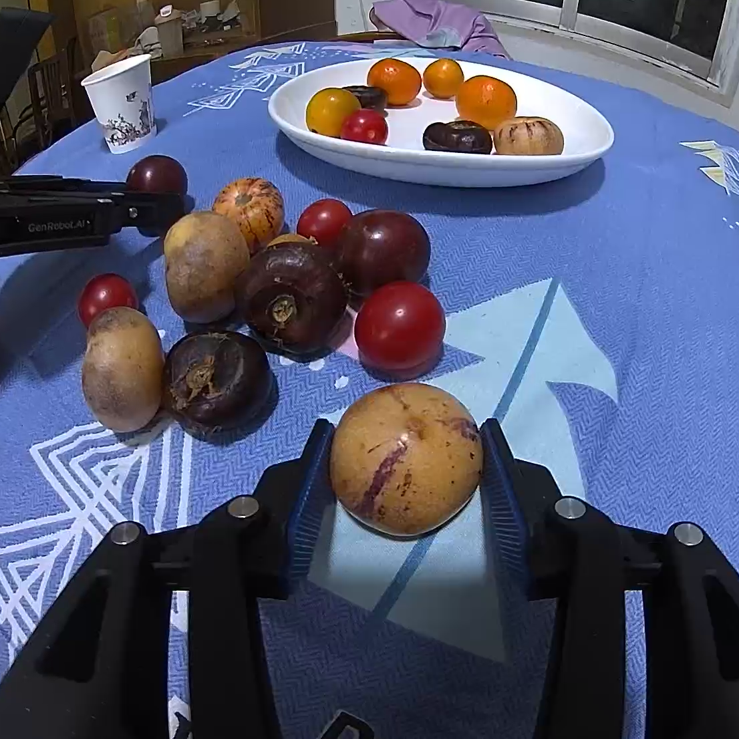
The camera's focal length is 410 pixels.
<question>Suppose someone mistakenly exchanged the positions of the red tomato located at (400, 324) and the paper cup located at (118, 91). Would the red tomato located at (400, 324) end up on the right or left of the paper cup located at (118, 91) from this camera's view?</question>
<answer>Left.</answer>
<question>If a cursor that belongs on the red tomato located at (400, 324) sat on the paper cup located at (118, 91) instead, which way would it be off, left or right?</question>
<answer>Left.</answer>
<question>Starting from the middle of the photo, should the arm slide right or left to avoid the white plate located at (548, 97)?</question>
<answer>Left.</answer>
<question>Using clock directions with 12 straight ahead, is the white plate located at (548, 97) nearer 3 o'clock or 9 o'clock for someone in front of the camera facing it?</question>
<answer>9 o'clock.</answer>
